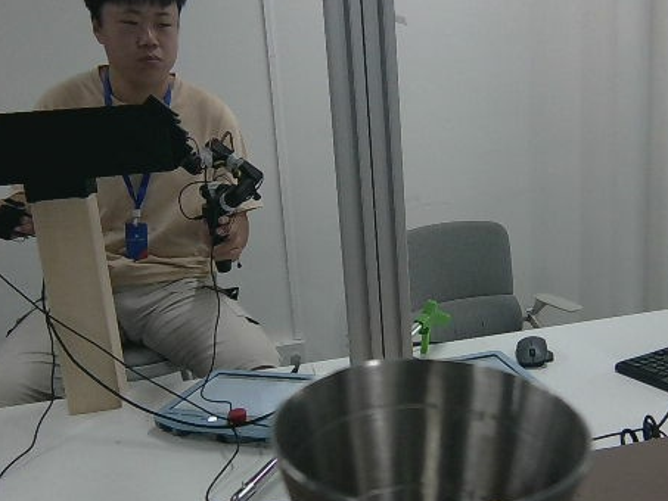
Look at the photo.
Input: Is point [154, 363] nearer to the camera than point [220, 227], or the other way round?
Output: point [220, 227]
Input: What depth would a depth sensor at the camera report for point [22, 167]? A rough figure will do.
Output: 118 centimetres
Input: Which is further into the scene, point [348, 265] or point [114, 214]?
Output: point [114, 214]
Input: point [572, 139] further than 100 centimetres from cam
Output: yes
